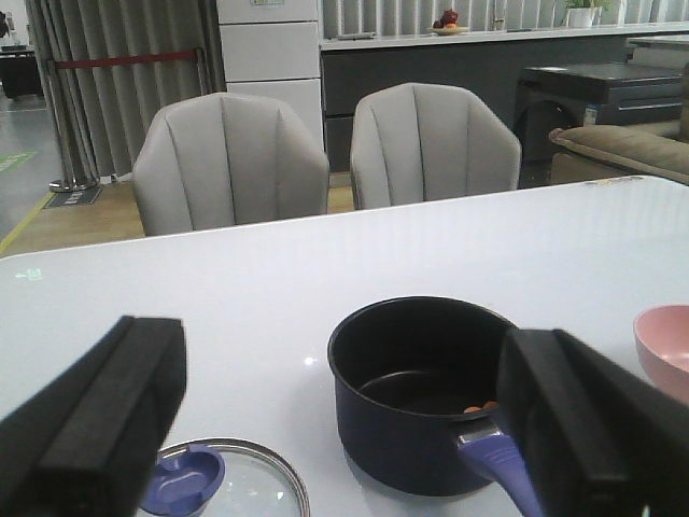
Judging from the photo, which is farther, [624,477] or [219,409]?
[219,409]

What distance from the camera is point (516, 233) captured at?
863 millimetres

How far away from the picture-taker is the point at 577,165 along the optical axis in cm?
172.7

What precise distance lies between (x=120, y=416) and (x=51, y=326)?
0.66 meters

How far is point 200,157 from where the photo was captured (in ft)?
4.17

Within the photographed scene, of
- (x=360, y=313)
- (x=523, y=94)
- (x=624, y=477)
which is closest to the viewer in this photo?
(x=624, y=477)

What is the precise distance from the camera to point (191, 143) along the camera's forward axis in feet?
4.13

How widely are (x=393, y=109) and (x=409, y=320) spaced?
37.85 inches

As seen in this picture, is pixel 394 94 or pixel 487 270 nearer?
pixel 487 270

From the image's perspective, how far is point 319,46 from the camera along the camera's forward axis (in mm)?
2758

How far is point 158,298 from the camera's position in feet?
2.31

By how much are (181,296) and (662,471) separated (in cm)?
68.6

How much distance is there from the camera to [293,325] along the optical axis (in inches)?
24.90

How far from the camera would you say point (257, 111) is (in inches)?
51.66

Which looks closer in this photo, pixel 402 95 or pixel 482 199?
pixel 482 199

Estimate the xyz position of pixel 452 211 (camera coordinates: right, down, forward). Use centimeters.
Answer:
(19.5, -4.5, 96.1)

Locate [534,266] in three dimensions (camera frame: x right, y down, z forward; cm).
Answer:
(26.9, 4.2, 75.6)

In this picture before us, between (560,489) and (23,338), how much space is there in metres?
0.68

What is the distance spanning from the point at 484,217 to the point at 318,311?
0.41 m

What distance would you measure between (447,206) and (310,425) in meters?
0.60

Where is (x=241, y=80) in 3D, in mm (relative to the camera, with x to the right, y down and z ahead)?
(-530, -802, 2730)

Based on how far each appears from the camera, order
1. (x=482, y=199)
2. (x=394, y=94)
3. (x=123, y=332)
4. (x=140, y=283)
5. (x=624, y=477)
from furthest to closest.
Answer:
(x=394, y=94) > (x=482, y=199) > (x=140, y=283) > (x=123, y=332) > (x=624, y=477)

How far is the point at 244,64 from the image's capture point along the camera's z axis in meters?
2.71
